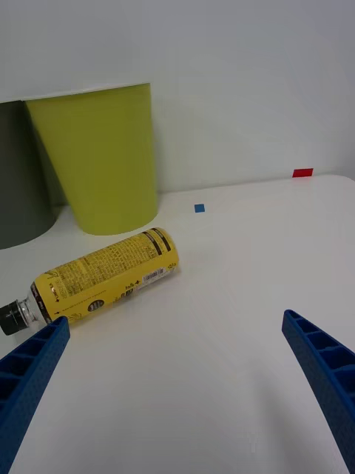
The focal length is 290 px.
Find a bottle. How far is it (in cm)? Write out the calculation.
Position in the image: (74, 290)
Edges: (76, 259), (97, 309)
Apparent span = sqrt((97 - 76)^2 + (309 - 259)^2) = 54 px
Physical span: about 6.1 cm
Distance = focal length * physical span / apparent span = 290 * 6.1 / 54 = 32.8 cm
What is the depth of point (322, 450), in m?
0.20
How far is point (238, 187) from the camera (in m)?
0.64
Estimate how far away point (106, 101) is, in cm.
39.0
